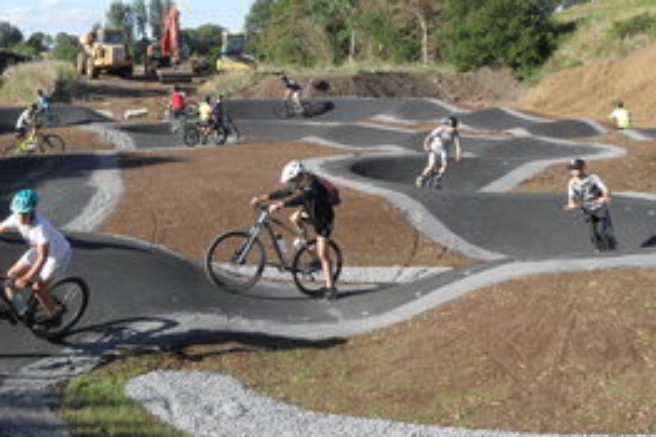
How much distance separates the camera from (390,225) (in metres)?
21.1

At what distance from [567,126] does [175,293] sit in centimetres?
3027

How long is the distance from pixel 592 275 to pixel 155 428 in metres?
7.05

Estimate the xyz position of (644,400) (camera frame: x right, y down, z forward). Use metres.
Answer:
(3.45, 2.02, 10.83)

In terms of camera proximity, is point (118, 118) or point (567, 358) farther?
point (118, 118)

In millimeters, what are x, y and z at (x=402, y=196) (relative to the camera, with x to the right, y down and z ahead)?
(1757, -565, 22561)

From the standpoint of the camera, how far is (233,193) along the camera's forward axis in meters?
22.7

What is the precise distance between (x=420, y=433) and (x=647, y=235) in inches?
511

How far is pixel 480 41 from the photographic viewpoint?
69.0m

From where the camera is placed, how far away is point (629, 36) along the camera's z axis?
69.2 meters

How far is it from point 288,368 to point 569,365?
3477mm

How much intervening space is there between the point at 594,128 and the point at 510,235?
20.2m

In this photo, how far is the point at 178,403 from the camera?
1063 centimetres

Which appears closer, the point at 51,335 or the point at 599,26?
the point at 51,335

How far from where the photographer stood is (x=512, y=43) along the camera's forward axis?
6910 centimetres

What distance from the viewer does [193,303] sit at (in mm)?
14111

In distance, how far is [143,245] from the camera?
16.5 m

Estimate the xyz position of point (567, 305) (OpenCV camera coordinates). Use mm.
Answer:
(3109, 1152, 12693)

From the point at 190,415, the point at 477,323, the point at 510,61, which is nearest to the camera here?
the point at 190,415

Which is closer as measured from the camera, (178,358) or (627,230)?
(178,358)

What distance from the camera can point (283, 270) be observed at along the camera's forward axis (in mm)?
16311

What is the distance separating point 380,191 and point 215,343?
430 inches

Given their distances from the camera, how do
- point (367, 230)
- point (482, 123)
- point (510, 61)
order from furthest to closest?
point (510, 61)
point (482, 123)
point (367, 230)
